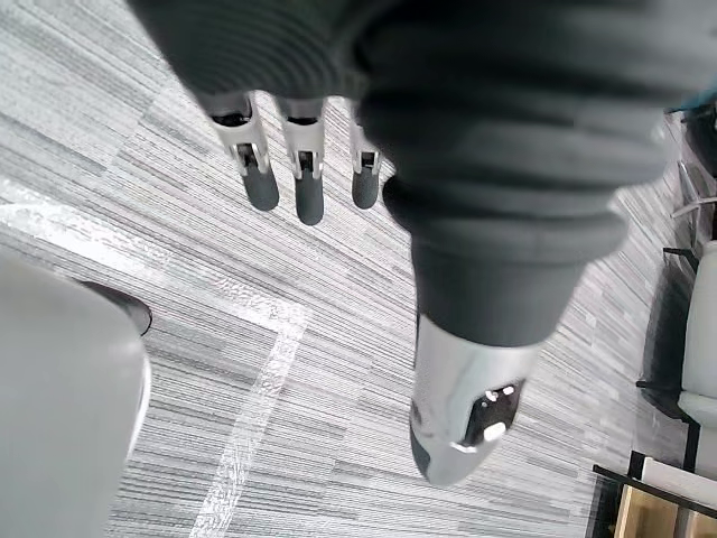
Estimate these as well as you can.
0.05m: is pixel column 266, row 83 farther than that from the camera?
yes

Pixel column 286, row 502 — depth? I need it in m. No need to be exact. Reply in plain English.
Its depth is about 0.61m.

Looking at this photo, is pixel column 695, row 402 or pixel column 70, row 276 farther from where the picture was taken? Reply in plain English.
Pixel column 695, row 402 is the more distant one.

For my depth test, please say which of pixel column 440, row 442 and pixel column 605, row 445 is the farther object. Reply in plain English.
Pixel column 605, row 445 lies farther out.

